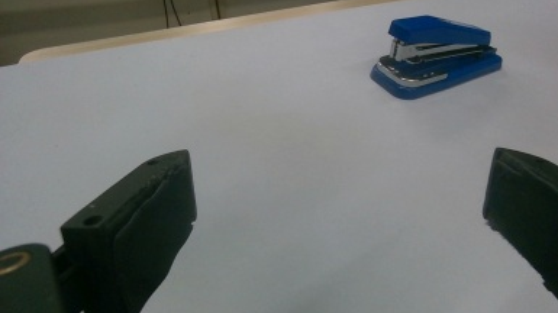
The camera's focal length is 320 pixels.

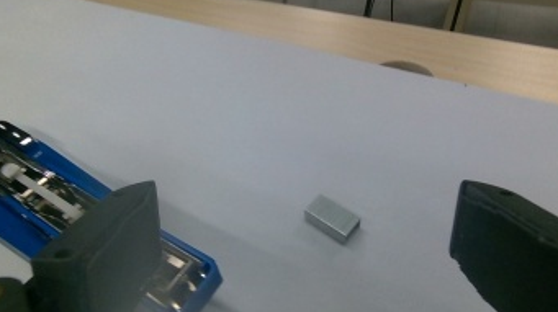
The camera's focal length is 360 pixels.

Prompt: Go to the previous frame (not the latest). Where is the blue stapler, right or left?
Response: Right

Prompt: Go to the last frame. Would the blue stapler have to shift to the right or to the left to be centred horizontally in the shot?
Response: Right

